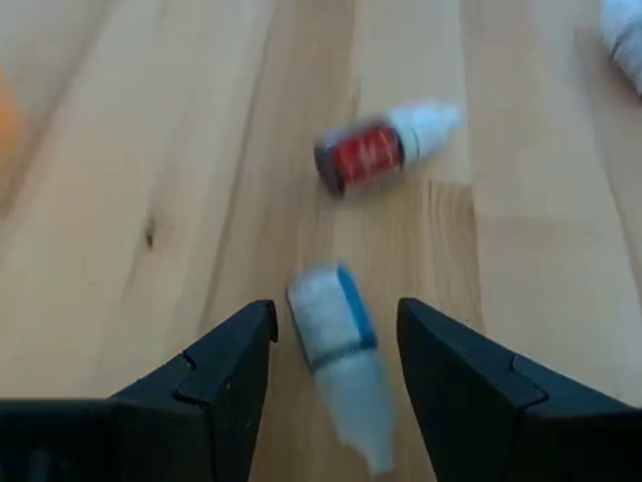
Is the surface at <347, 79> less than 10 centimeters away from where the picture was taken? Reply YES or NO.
NO

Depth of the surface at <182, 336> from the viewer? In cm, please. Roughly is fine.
Around 12 centimeters.

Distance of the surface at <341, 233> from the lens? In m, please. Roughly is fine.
Roughly 0.14 meters.

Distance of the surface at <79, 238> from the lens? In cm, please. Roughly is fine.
That's 14 centimeters.

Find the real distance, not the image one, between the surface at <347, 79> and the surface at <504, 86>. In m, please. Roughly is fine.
I get 0.06 meters.

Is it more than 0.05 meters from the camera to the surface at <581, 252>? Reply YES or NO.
YES

